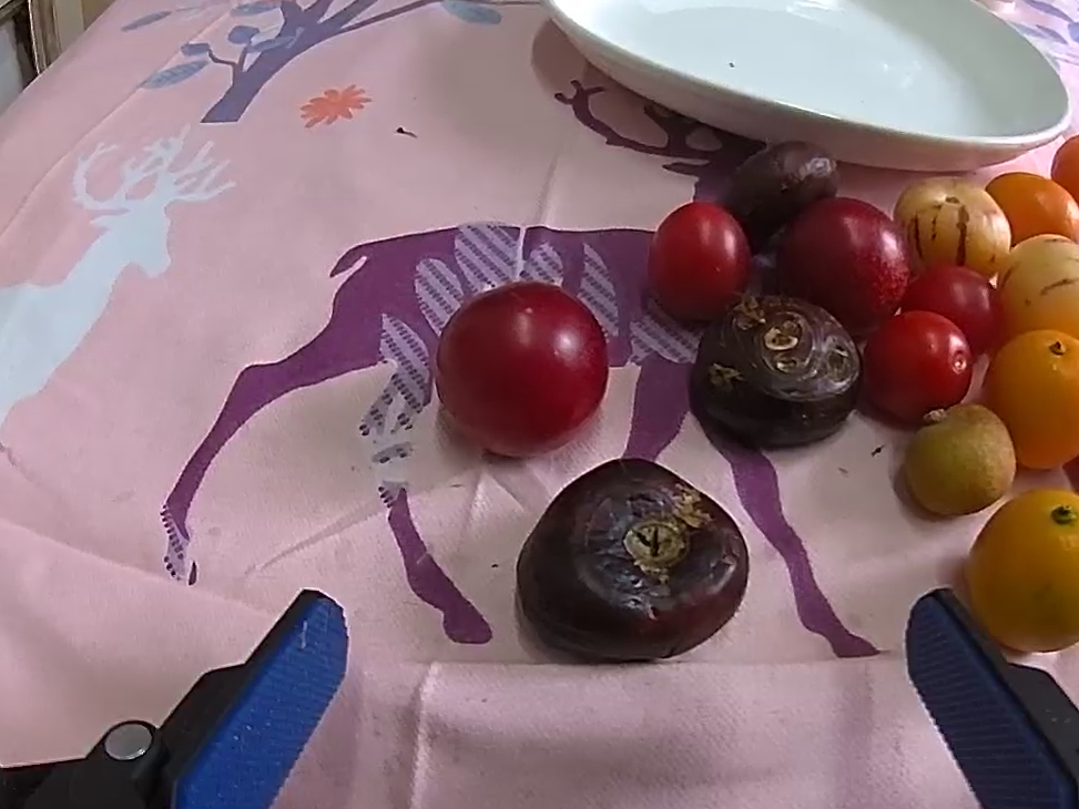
the dark brown fruit @ column 631, row 566 span across (cm) ... 4.2
nearer item, the dark brown fruit @ column 631, row 566 vs the white oval plate @ column 760, row 36 ... dark brown fruit
measured distance the white oval plate @ column 760, row 36 to the dark chestnut @ column 779, row 181 (cm) ... 17.4
